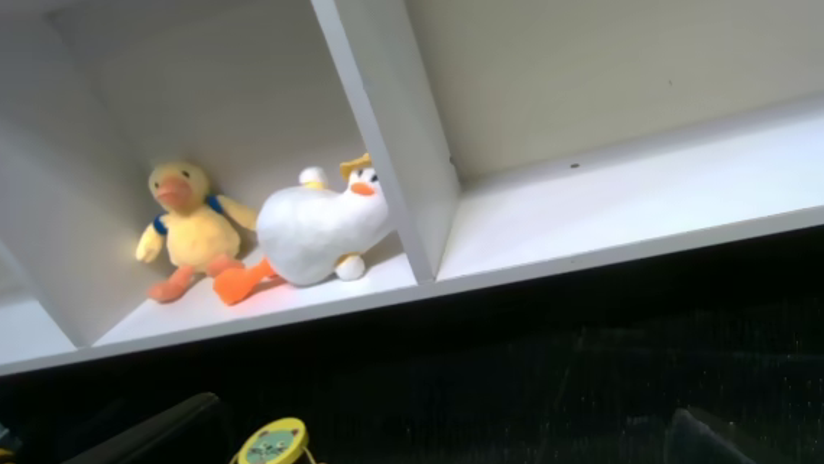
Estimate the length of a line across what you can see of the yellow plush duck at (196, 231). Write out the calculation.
Real size ≈ 11.4 cm
Opposite edges: (186, 291), (207, 176)
Apparent size = √((207 - 186)² + (291 - 176)²) = 117 px
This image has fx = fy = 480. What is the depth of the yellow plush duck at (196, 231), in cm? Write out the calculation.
Depth = focal length × real size / apparent size = 480 × 11.4 / 117 = 46.8 cm
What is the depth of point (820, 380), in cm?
26.8
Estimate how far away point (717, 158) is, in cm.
36.4
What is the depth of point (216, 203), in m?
0.463
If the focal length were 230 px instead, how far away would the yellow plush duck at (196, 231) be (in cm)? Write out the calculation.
Depth = focal length × real size / apparent size = 230 × 11.4 / 117 = 22.4 cm
